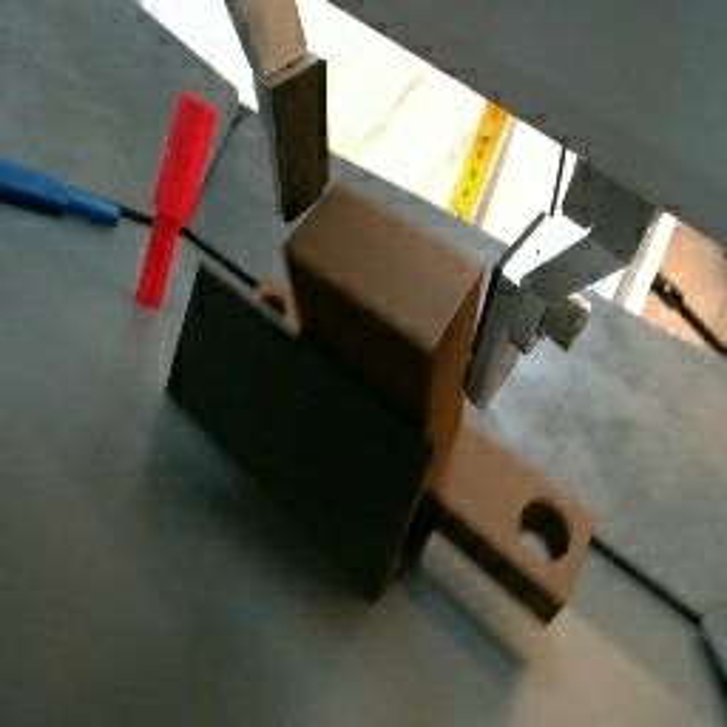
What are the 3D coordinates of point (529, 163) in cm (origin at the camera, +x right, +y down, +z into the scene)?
(22.0, -19.3, 55.8)

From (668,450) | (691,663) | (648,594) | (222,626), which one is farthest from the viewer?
(668,450)

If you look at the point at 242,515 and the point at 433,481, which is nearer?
the point at 242,515

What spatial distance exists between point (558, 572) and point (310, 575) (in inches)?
3.59

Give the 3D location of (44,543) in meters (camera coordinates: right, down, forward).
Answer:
(-0.078, 0.033, 0.110)

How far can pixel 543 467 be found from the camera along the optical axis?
36.0cm

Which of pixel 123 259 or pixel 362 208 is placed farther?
pixel 123 259

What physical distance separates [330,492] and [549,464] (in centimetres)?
25.8

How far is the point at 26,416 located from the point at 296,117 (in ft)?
0.377

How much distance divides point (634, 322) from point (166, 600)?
0.452m

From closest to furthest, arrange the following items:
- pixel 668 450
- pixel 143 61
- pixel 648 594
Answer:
1. pixel 648 594
2. pixel 668 450
3. pixel 143 61

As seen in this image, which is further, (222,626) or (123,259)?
(123,259)

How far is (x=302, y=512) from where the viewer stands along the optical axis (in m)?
0.171

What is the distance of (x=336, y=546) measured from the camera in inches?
6.45

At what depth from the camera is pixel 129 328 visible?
0.789 feet

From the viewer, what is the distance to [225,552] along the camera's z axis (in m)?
0.140

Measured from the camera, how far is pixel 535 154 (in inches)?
21.97

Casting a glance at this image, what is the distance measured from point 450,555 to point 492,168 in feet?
1.473

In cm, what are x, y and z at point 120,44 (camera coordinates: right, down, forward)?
(-25.2, -26.1, 47.4)

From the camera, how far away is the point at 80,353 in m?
0.194

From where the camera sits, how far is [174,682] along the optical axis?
3.86 inches

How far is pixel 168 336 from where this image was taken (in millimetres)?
260

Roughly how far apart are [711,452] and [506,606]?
0.904ft
